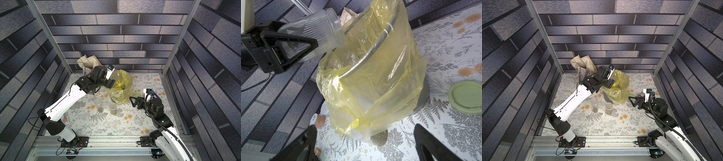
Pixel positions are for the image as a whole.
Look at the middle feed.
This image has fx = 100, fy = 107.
Aligning the TCP with the pale green lid seen at [471, 99] requires a shift to the right.
The approach depth from the fingertips to the pale green lid seen at [471, 99] is about 5.0 inches.
